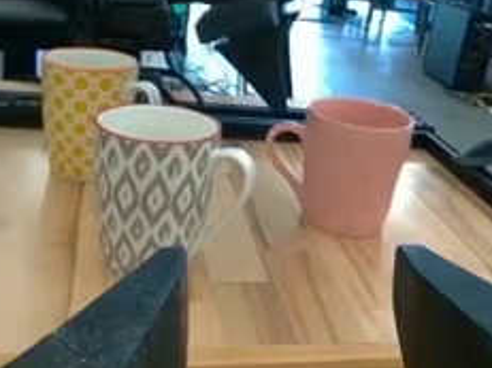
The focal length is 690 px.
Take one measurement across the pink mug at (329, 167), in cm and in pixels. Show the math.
Real size ~ 12.3 cm
Endpoints: (310, 224), (354, 98)
Size in pixels = sqrt((354 - 310)**2 + (224 - 98)**2) = 133 px
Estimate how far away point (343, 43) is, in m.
5.204
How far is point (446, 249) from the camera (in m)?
0.574
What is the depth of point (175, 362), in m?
0.092
